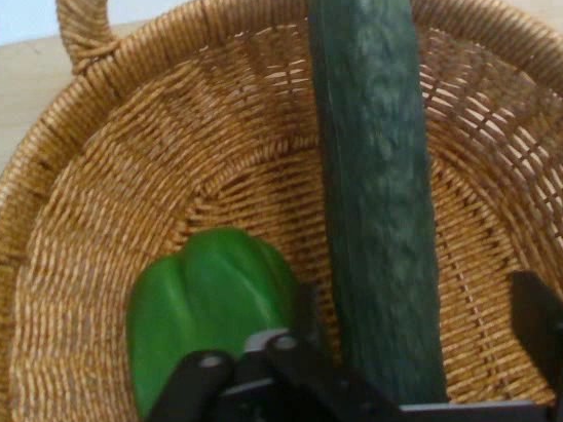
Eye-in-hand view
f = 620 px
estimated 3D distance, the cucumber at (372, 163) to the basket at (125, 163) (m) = 0.141
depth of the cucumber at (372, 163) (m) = 0.169
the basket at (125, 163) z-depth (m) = 0.275
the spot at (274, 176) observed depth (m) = 0.295
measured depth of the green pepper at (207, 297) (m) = 0.228
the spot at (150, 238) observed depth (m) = 0.289
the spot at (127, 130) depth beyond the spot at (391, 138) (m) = 0.100
